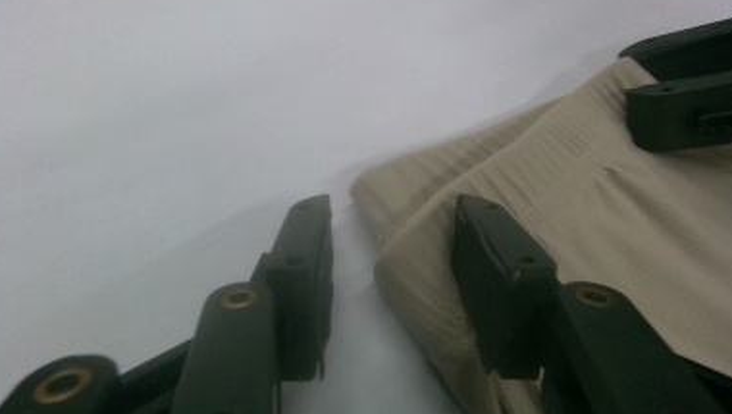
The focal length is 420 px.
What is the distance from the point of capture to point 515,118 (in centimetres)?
13.5

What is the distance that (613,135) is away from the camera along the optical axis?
14.1 centimetres

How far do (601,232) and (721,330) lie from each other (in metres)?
0.03

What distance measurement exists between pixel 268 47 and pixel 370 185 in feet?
0.25

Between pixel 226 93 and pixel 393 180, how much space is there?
6.6cm

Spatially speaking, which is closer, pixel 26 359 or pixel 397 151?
pixel 26 359

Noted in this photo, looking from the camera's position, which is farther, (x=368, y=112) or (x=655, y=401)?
(x=368, y=112)

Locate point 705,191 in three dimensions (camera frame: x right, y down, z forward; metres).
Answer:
(0.111, -0.005, 0.139)

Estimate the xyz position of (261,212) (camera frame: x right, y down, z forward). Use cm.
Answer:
(-2.9, 0.2, 11.5)

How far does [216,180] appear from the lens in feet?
0.38

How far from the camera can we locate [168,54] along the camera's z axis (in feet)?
0.45

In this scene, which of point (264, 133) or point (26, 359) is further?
point (264, 133)

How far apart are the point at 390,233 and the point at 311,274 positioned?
0.106 feet

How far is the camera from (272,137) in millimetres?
128

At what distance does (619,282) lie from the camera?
0.10 metres

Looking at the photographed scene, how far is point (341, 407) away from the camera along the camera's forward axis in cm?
9.5

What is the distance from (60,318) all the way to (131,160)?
0.04m

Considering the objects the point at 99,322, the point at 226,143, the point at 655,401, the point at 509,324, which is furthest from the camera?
the point at 226,143

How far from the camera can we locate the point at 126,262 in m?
0.10

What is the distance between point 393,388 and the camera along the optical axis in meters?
0.09

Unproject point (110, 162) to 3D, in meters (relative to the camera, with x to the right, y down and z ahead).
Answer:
(-0.071, -0.012, 0.113)

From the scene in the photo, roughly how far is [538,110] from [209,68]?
0.361ft

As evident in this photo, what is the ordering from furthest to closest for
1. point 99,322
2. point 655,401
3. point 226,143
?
point 226,143 > point 99,322 > point 655,401
